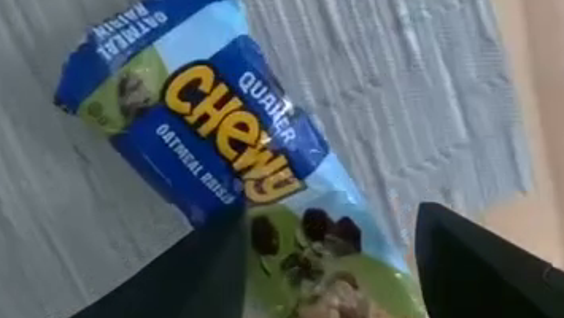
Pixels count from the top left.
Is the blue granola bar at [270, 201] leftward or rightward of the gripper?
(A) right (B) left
(B)
